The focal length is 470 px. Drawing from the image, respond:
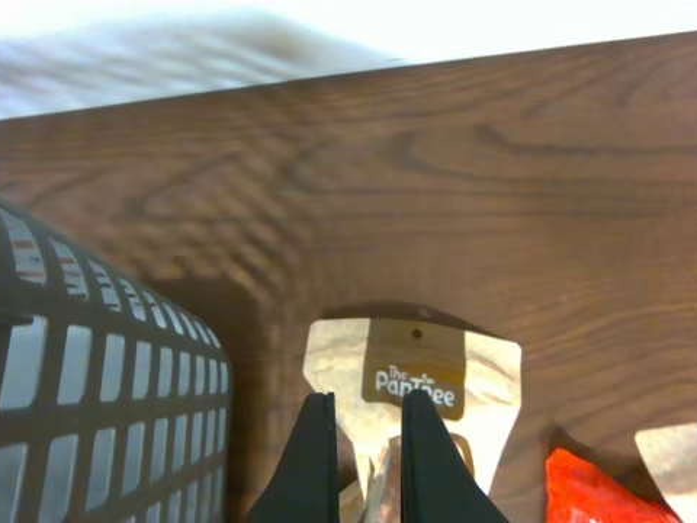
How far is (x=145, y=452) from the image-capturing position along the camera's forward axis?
0.208 meters

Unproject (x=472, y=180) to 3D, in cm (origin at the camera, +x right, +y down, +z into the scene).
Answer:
(10.0, -6.5, 37.4)

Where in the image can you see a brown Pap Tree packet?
(416, 385)

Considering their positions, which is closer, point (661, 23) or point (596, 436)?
point (596, 436)

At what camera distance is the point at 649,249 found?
339 mm

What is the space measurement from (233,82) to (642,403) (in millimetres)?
416

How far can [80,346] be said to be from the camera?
164mm

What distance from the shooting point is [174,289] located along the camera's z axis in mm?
390

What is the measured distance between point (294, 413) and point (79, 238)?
0.789ft

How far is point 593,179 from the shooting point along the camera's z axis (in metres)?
0.359

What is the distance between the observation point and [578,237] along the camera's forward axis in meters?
0.350

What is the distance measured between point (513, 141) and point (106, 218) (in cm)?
35.1

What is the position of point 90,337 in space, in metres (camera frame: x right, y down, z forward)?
(-0.090, 0.027, 0.170)

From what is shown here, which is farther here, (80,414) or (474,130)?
(474,130)

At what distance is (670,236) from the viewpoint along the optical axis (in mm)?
339

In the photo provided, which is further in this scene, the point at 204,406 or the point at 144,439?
the point at 204,406

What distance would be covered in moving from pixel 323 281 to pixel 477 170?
0.152m

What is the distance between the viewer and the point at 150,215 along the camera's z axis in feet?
1.350
